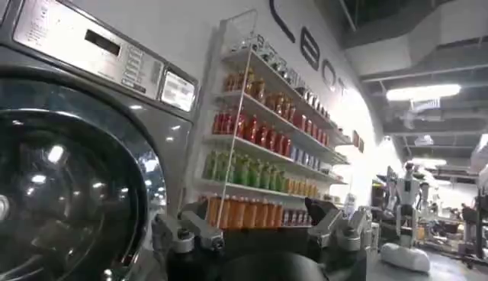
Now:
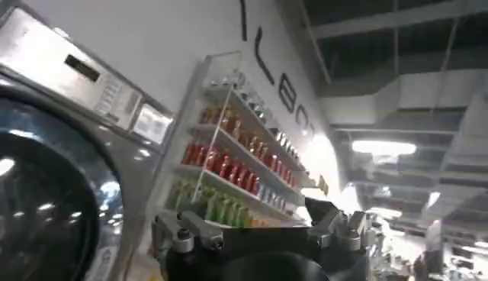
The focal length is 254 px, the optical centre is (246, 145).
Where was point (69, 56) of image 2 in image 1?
[88, 31]
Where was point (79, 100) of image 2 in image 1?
[105, 74]
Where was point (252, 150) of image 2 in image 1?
[280, 112]
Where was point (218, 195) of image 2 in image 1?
[252, 161]
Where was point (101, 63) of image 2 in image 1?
[120, 35]
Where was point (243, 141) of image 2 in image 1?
[270, 105]
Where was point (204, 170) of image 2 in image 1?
[235, 137]
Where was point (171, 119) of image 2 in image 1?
[195, 86]
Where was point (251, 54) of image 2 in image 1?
[267, 11]
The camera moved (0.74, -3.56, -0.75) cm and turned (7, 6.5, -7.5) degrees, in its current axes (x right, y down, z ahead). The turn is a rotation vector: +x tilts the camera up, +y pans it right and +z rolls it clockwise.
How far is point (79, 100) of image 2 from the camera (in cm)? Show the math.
Match in image 1: (105, 74)
Lens distortion: small
Corrected for the turn = (105, 74) rotated by (-7, -6.5, 7.5) degrees = (79, 83)
Parallax in y = 83 - 100 = -17 px
Pixels from centre = 83 - 145 = -62 px
Depth = (focal length · move down - pixels from centre · move ahead) / parallax = (254 · (-3.56) - (-62) · (-0.75)) / (-17) = (-904.24 - 46.5) / (-17) = -950.74 / (-17) = 55.9 cm
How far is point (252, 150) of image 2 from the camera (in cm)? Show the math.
Match in image 1: (280, 112)
Lens distortion: small
Corrected for the turn = (280, 112) rotated by (-7, -6.5, 7.5) degrees = (253, 146)
Parallax in y = 146 - 150 = -4 px, too small to triangulate
Depth ≈ 243.3 cm
